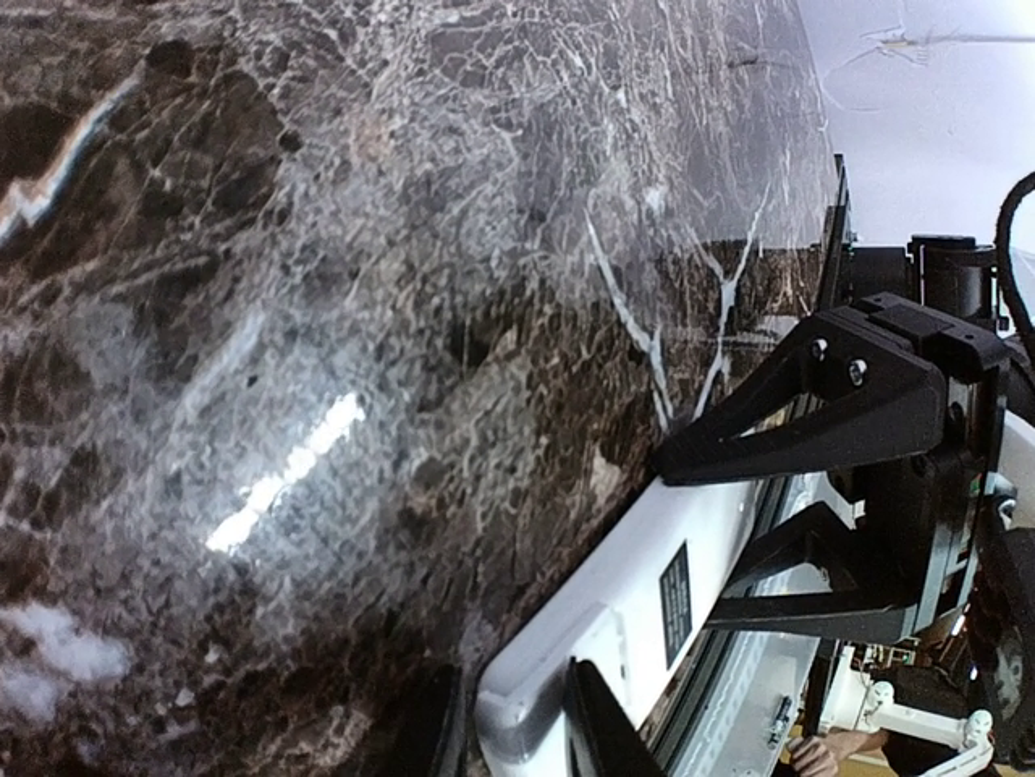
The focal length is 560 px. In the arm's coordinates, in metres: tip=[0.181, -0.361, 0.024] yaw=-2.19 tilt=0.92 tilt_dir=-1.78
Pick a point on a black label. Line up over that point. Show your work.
Black label: at (676, 573)
Where the gripper would land: (517, 685)
Error right in the image ≈ 0.056 m
Error up in the image ≈ 0.003 m
Image right, in the arm's axes = (cos(yaw), sin(yaw)) = (cos(-2.19), sin(-2.19)) = (-0.580, -0.814)
Image up, in the arm's axes = (-sin(yaw), cos(yaw)) = (0.814, -0.580)
Move = error right × image right + error up × image up = 0.056 × (-0.580, -0.814) + 0.003 × (0.814, -0.580) = (-0.030, -0.047) m
New position = tip + move = (0.181, -0.361) + (-0.030, -0.047) = (0.151, -0.408) m
Distance to move = √((-0.030)² + (-0.047)²) = 0.056 m
Lined up already (within 0.02 m)? 0.056 ≥ 0.02, so no
